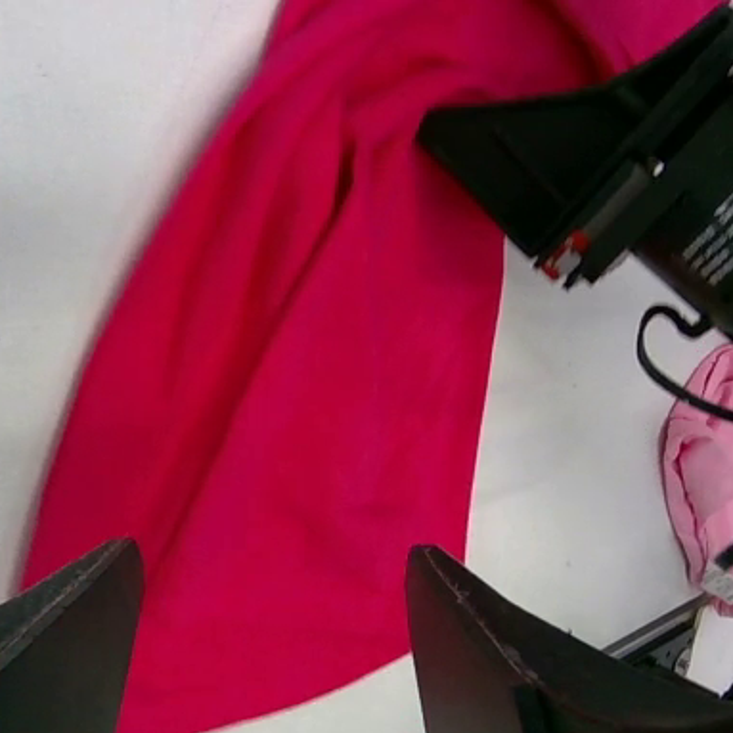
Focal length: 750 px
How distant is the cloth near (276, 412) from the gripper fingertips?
roughly 16.3 cm
